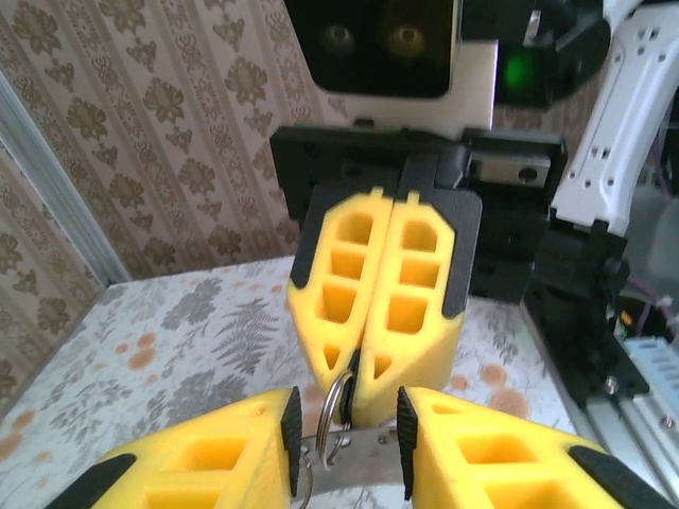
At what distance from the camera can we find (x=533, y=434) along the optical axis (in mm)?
68

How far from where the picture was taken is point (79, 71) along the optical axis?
25.05 inches

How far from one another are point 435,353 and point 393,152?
66 mm

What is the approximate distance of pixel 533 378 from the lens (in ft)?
1.437

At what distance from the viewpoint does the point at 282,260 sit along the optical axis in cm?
73.9

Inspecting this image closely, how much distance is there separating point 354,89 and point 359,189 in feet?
0.101

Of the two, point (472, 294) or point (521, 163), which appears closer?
point (521, 163)

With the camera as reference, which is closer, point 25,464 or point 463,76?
point 463,76

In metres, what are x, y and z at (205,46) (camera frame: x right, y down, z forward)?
(-0.205, -0.311, 0.610)

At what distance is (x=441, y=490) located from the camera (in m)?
0.062

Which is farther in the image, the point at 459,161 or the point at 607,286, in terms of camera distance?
the point at 607,286

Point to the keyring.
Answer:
(332, 419)

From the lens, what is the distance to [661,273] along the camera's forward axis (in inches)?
20.51

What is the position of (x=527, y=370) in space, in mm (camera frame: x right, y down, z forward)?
(201, 126, 448)

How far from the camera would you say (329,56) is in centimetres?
11.8

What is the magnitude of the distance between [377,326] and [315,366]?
0.063ft

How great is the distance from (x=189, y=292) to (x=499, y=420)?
715 millimetres

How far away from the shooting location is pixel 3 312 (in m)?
0.627
